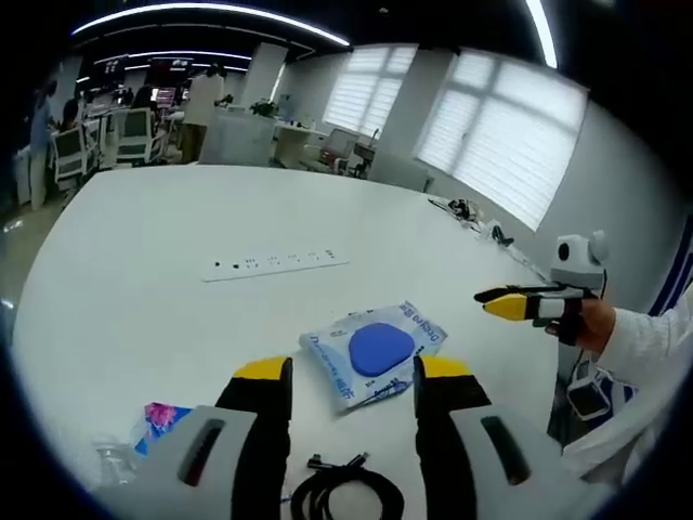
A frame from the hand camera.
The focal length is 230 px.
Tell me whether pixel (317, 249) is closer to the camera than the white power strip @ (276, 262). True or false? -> False.
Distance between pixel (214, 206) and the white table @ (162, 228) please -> 15.4 cm.
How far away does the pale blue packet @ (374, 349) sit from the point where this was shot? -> 29.3 cm.
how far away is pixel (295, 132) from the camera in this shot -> 291.4 cm.
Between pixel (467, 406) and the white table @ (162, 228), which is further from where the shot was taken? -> The white table @ (162, 228).
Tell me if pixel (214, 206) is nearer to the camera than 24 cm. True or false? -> False.
